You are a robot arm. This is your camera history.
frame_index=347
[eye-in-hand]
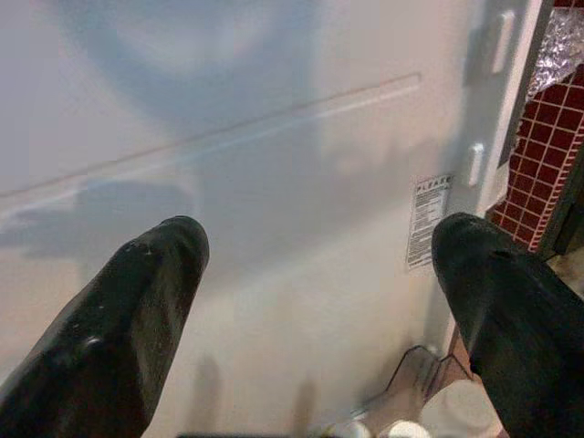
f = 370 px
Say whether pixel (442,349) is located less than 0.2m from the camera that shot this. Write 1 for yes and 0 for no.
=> 0
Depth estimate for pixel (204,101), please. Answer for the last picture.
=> 0.151m
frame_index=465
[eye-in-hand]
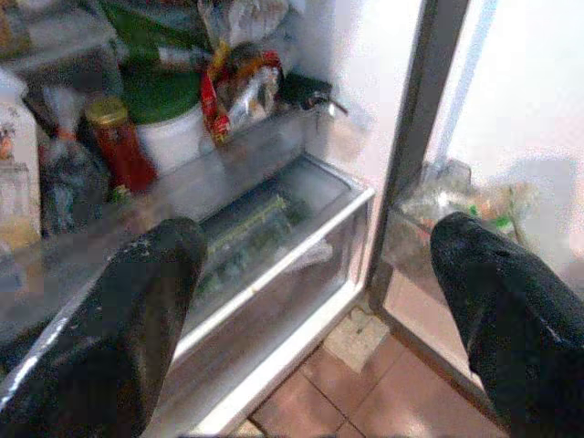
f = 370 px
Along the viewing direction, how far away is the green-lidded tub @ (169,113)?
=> 0.394m
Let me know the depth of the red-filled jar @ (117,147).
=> 0.367m
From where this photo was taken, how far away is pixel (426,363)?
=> 0.784m
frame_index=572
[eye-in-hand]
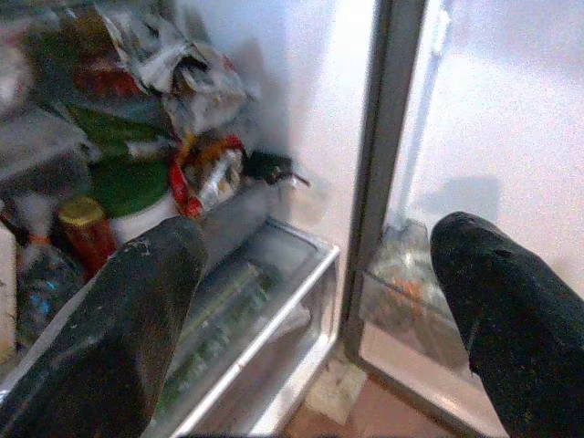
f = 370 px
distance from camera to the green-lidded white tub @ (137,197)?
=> 0.403m
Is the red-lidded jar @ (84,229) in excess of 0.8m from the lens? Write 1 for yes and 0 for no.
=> 0
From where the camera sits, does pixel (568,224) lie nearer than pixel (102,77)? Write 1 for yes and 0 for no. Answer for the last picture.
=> 1
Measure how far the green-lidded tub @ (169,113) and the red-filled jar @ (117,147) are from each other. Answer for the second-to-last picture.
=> 0.065m
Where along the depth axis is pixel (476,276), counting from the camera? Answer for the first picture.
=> 0.079m
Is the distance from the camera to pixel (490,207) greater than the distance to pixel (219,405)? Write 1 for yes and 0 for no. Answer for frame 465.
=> 0
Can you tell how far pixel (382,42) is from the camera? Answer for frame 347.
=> 0.176m
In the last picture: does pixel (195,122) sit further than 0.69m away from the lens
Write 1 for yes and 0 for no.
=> 0
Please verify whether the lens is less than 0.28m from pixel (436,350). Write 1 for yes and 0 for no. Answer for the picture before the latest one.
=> 0
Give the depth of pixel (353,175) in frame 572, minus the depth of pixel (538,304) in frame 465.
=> 0.439m
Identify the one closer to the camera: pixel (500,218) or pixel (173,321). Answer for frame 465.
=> Pixel (173,321)
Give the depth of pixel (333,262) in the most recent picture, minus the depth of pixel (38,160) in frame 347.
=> 0.469m
